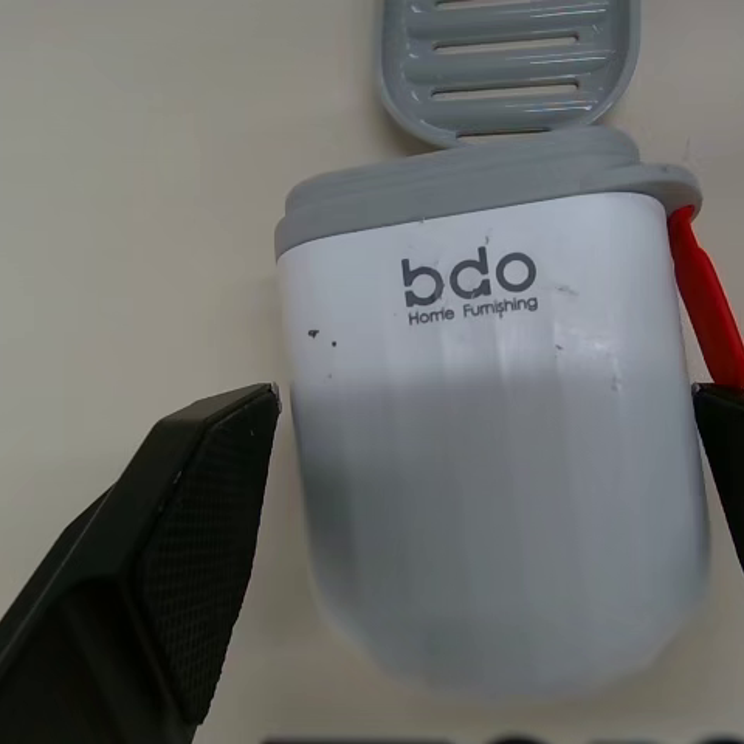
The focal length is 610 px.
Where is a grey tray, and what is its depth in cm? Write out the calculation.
Pixel: (535, 65)
Opposite edges: (380, 73), (631, 73)
Span in the image = 631 - 380 = 251 px
Real span ≈ 5.3 cm
Depth = focal length × real span / span in the image = 610 × 5.3 / 251 = 12.9 cm
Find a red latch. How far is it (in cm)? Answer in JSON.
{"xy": [698, 279], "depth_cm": 10.1}
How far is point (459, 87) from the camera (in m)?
0.132
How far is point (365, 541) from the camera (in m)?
0.086
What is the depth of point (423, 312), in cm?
8.8
